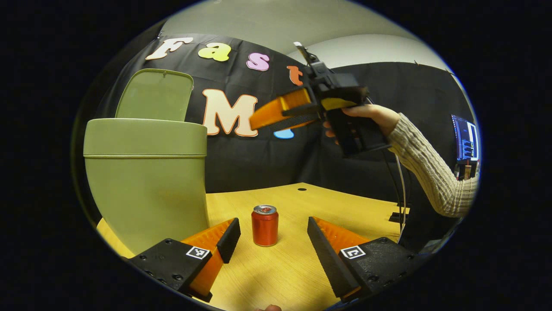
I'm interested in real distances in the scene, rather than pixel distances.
- Point (x=282, y=77) from point (x=285, y=173), distance?
- 77.7 cm.
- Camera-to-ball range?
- I don't see the ball anywhere in the frame.
- Locate the upright red aluminium pop can and estimate the distance from the camera (centimeters).
- (x=265, y=225), 23.2 cm
- Between point (x=308, y=198) and point (x=251, y=188), what's closest to the camera?
- Point (x=308, y=198).
